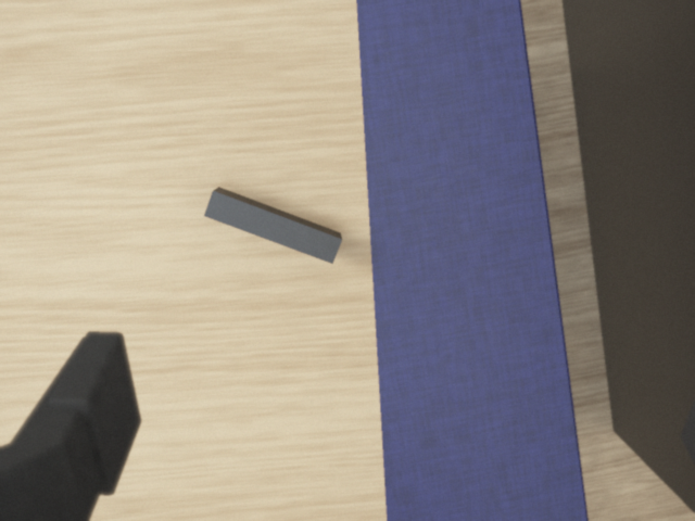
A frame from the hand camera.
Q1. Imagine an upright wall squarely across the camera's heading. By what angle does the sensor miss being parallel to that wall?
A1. roughly 79°

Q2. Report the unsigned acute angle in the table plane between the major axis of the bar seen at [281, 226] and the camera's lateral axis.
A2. roughly 21°

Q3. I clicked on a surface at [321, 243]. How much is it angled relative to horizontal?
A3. roughly 0°

